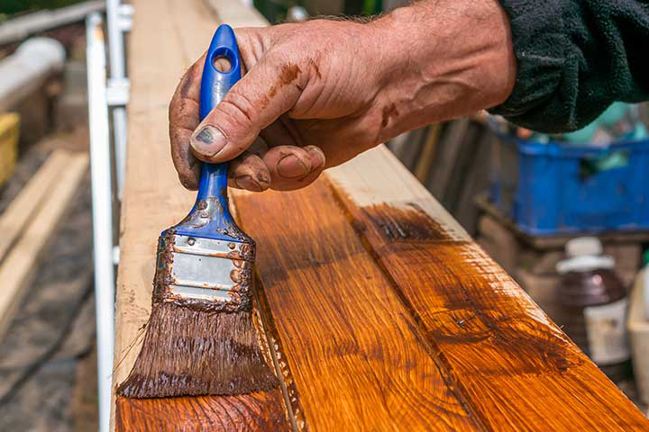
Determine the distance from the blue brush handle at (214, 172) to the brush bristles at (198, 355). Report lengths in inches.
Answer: That's roughly 4.4 inches.
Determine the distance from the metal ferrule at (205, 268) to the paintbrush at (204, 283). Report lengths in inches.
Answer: That's roughly 0.3 inches.
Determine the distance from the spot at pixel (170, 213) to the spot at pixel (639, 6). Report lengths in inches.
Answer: That's roughly 13.0 inches.
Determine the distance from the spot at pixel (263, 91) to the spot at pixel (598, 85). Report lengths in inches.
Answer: That's roughly 10.0 inches.
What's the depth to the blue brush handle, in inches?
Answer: That's 24.8 inches.
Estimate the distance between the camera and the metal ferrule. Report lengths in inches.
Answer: Roughly 23.2 inches.
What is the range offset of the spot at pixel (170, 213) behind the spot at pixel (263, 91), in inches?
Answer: Something like 3.9 inches.
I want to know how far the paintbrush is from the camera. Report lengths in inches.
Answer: Estimated at 23.2 inches.
